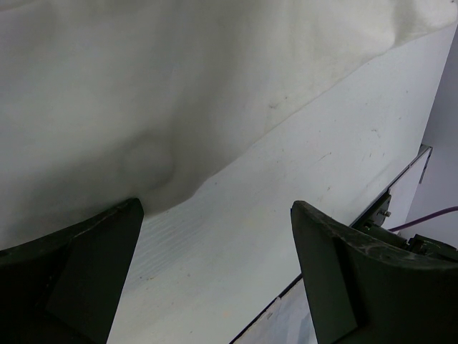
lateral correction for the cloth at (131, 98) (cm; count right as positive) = -3.7
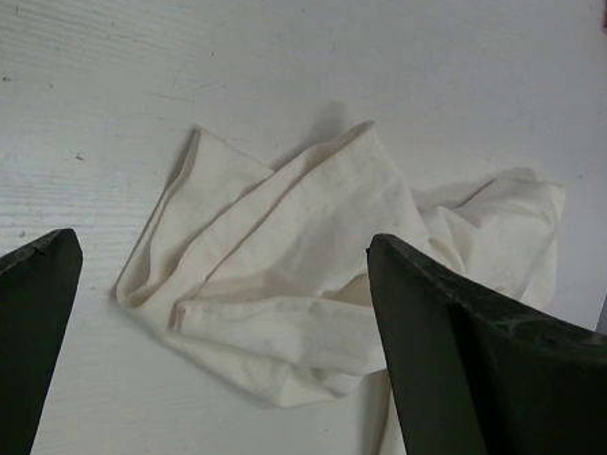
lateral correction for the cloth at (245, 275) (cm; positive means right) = +0.8
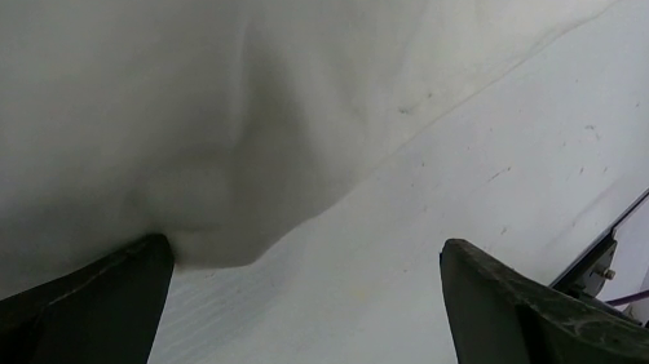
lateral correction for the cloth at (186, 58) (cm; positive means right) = -2.9
